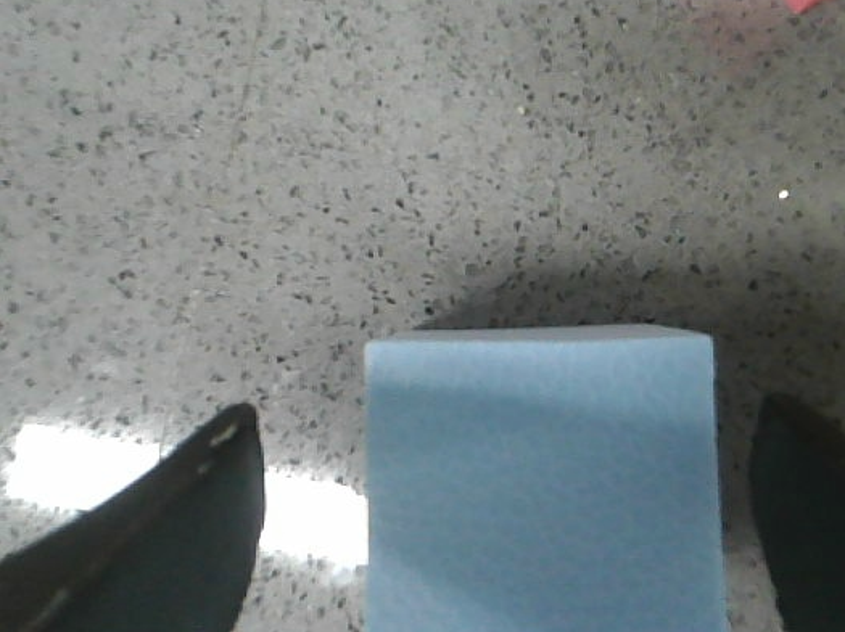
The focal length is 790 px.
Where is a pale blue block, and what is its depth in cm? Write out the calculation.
Position in the image: (543, 459)
Edge pixels: (367, 487), (717, 487)
Size in the image = 717 − 367 = 350 px
Physical size ≈ 5.9 cm
Depth = focal length × physical size ÷ size in the image = 790 × 5.9 ÷ 350 = 13.3 cm
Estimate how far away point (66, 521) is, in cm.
19.0
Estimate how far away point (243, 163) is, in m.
0.198
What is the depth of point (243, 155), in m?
0.198
